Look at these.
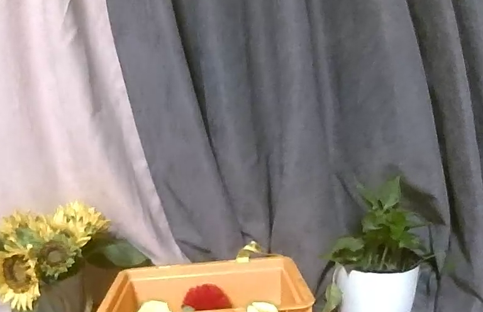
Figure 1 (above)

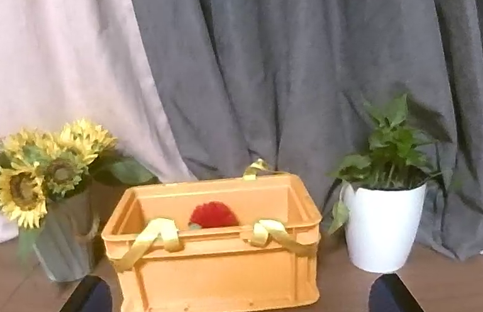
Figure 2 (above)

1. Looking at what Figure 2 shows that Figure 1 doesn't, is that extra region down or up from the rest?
down
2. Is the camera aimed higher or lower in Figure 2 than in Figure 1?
lower
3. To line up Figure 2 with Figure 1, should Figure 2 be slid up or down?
down
